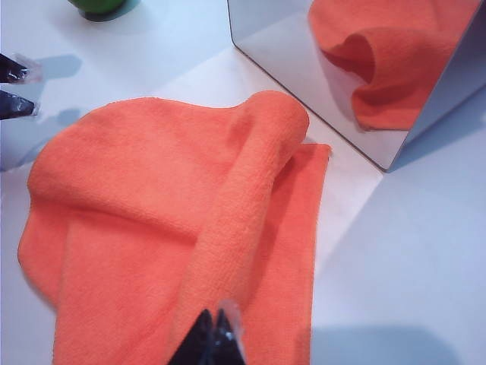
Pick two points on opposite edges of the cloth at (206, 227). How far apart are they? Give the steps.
Real size: about 21.8 cm
Edges: (24, 229), (315, 227)
Apparent size = sqrt((315 - 24)^2 + (229 - 227)^2) = 291 px
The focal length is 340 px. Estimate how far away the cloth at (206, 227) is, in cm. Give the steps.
Depth = focal length * real size / apparent size = 340 * 21.8 / 291 = 25.5 cm
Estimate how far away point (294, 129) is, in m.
0.226
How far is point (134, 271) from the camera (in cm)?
23.6
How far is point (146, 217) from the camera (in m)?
0.245
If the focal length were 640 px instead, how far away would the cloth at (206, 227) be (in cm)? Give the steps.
Depth = focal length * real size / apparent size = 640 * 21.8 / 291 = 47.9 cm
